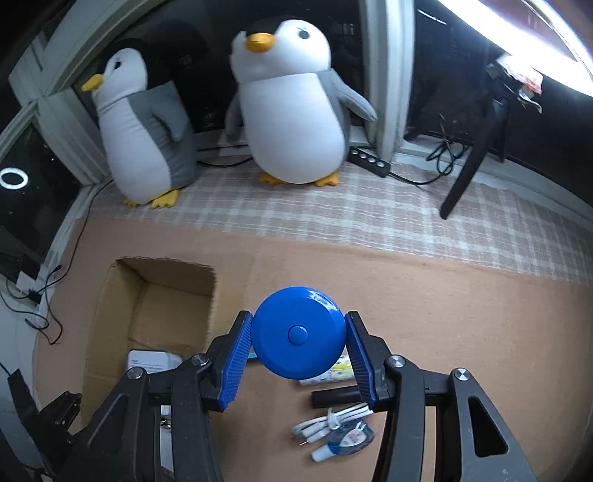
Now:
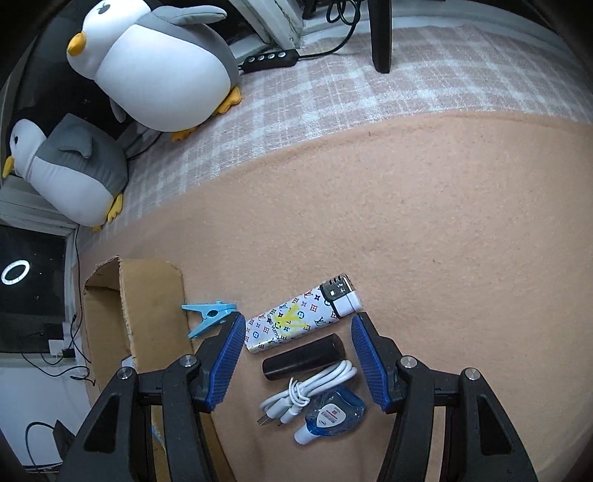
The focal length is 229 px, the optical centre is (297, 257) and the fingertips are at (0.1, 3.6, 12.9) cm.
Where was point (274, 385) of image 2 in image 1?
[315, 411]
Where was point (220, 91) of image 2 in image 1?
[329, 170]
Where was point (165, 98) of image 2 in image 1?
[295, 152]
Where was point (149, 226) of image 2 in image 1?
[210, 243]
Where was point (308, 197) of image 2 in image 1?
[375, 291]
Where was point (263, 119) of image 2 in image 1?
[353, 214]
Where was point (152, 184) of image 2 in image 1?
[224, 205]
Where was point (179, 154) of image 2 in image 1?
[264, 195]
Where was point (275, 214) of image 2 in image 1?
[348, 293]
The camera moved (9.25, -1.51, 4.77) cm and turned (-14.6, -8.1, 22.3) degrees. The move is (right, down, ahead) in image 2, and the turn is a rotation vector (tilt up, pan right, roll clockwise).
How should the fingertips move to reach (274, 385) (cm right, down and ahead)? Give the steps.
Match in image 1: (315, 411)
Lens distortion: too large to triangulate
Depth by eye ≈ 14.4 cm
Right of the camera ≈ -1.7 cm
Down from the camera ≈ 9.0 cm
Offset = (right, down, depth) - fingertips = (-1.7, 9.0, 14.4) - (0.1, 3.6, 12.9) = (-1.8, 5.4, 1.5) cm
Would closing now pinch that exact spot? no
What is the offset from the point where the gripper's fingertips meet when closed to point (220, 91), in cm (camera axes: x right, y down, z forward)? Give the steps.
Match in image 1: (329, 170)
Lens distortion: too large to triangulate
Depth by eye ≈ 17.2 cm
Right of the camera ≈ -7.6 cm
Down from the camera ≈ -16.4 cm
Offset = (right, down, depth) - fingertips = (-7.6, -16.4, 17.2) - (0.1, 3.6, 12.9) = (-7.7, -20.0, 4.3) cm
Would closing now pinch that exact spot? no
